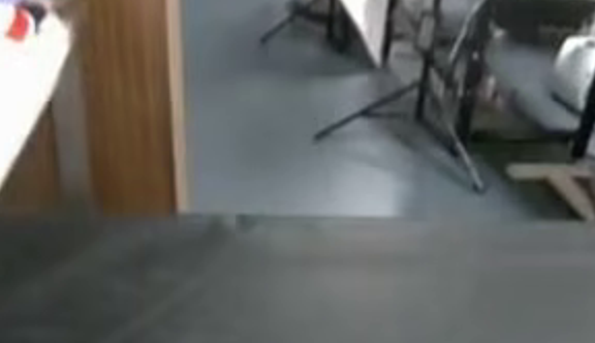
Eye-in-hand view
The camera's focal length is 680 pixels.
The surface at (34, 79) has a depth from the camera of 76.2 cm.
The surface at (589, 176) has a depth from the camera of 226.2 cm.
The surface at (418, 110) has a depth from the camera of 239.1 cm.
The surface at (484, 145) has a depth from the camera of 248.0 cm.
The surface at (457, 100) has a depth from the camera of 256.0 cm.
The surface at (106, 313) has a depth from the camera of 42.8 cm.
